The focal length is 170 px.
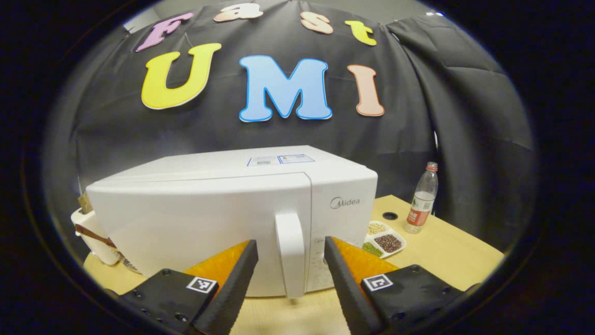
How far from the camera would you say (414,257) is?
27.3cm

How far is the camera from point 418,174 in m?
0.79

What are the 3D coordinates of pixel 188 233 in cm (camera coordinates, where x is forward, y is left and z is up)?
(13.9, 12.0, -8.3)

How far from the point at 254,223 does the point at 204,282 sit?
3.39 inches

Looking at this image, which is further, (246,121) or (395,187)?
(395,187)

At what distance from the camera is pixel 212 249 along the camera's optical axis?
0.15m

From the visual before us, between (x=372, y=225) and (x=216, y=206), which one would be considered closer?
(x=216, y=206)

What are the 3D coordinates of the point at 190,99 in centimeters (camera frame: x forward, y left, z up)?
(45.9, 38.8, 28.3)

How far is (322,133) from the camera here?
651mm

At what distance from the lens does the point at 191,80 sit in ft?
1.44

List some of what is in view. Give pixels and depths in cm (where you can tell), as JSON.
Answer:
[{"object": "microwave", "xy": [228, 211], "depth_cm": 13.8}, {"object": "white toaster", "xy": [95, 231]}, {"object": "plastic bottle", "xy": [422, 198], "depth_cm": 33.9}, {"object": "divided snack dish", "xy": [383, 240], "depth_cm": 36.3}, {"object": "white door handle", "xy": [290, 252]}]

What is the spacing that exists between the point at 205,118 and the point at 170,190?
0.49 meters

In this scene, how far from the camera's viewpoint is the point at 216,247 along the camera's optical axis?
0.486 ft

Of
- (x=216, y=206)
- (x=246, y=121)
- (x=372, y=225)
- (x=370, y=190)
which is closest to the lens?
(x=216, y=206)

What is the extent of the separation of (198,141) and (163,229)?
474 mm

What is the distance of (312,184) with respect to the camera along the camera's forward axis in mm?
148

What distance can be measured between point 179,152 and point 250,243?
1.829ft

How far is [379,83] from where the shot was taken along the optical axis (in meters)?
0.66
